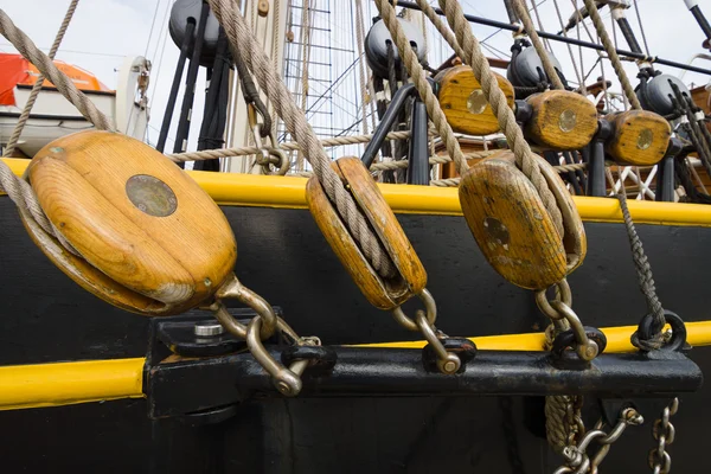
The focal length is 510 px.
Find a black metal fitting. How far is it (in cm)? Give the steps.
Position in the image: (453, 347)
Endpoints: (422, 359), (475, 347)
Size in pixels = sqrt((475 - 422)^2 + (359 - 347)^2) = 54 px
Real size ≈ 7.2 cm
Depth = focal length * real size / size in pixels = 510 * 7.2 / 54 = 68.0 cm
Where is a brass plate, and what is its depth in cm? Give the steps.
Position in the image: (151, 196)
Endpoints: (126, 181), (174, 210)
Size in pixels = sqrt((174 - 126)^2 + (210 - 181)^2) = 56 px
Real size ≈ 6.5 cm
Depth = focal length * real size / size in pixels = 510 * 6.5 / 56 = 59.2 cm
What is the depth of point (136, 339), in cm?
86.5
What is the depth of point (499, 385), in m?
0.734
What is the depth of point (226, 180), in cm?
89.3
